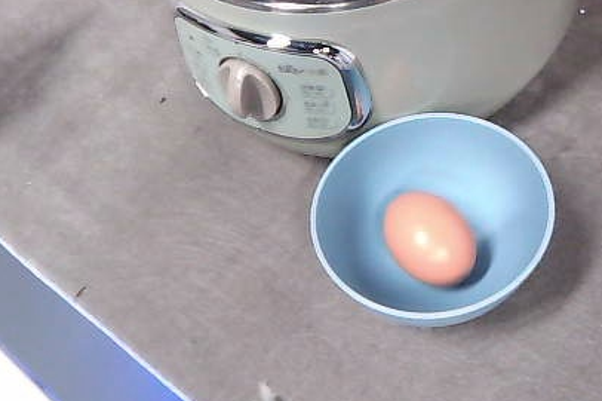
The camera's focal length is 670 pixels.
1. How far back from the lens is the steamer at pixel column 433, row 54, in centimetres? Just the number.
33
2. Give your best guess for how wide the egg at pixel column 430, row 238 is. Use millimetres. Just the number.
41
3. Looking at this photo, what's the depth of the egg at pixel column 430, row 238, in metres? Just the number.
0.35
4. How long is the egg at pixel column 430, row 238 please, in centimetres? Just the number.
6
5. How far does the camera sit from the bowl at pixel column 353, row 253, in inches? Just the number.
15
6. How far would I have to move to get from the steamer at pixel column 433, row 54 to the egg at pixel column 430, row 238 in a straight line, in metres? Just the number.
0.09
